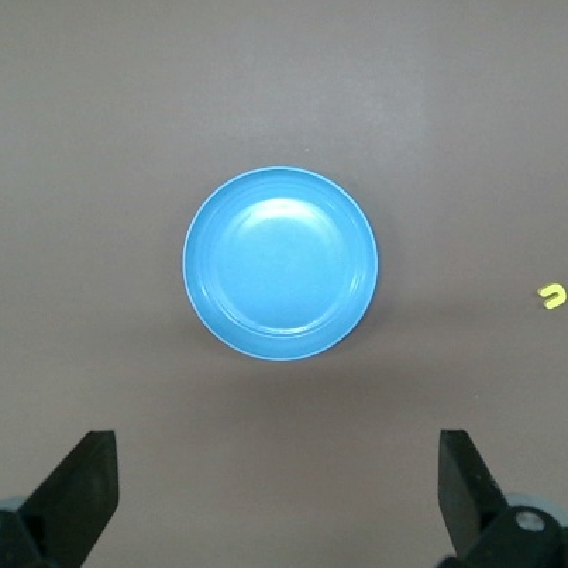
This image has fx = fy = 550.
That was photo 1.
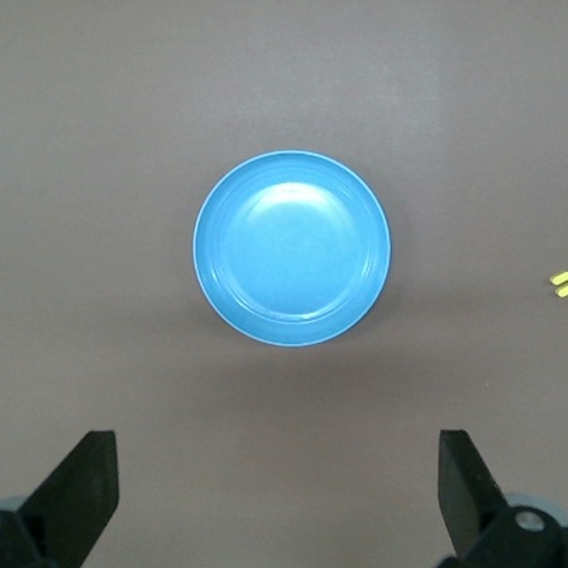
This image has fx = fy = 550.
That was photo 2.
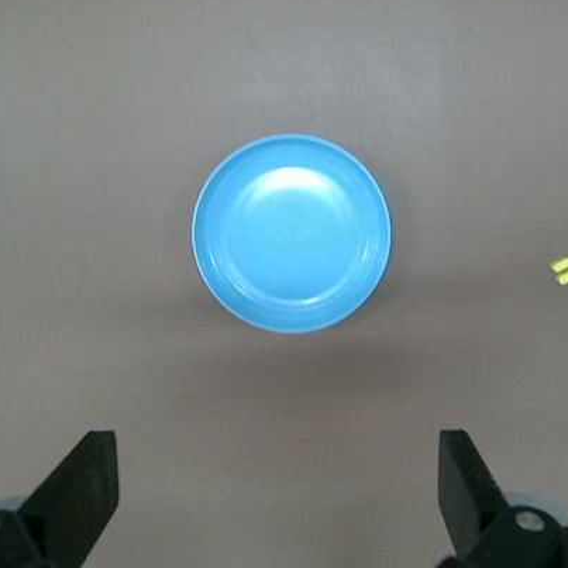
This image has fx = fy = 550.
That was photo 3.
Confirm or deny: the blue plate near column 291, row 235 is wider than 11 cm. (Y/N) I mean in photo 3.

Y

